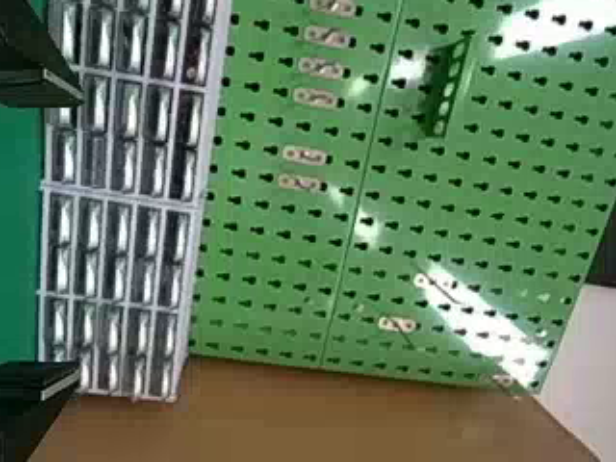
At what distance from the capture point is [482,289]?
33.28 inches

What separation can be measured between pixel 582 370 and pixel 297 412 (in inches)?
29.93

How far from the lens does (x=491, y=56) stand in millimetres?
733

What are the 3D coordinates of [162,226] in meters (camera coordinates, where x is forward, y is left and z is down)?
(0.577, 0.208, -0.007)

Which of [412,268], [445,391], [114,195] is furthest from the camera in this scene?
[445,391]

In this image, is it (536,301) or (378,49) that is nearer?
(378,49)

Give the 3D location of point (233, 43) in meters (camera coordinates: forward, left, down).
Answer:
(0.675, 0.123, -0.309)

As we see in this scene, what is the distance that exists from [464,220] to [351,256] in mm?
222

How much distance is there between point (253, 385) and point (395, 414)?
0.898ft

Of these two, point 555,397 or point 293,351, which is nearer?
point 293,351

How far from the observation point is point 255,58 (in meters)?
0.704

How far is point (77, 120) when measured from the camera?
52.9 cm

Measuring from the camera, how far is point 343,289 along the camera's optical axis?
2.657 feet

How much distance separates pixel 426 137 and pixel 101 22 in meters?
0.540

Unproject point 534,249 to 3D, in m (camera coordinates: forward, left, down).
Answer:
(0.839, -0.434, 0.035)

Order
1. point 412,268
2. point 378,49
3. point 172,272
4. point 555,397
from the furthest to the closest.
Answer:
1. point 555,397
2. point 412,268
3. point 378,49
4. point 172,272

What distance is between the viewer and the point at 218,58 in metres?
0.596

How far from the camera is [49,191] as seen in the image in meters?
0.550

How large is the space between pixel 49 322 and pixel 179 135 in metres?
0.357

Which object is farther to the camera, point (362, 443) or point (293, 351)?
point (293, 351)

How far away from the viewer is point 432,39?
71.4cm

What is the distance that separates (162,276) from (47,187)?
0.203m

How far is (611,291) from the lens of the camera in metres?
1.007
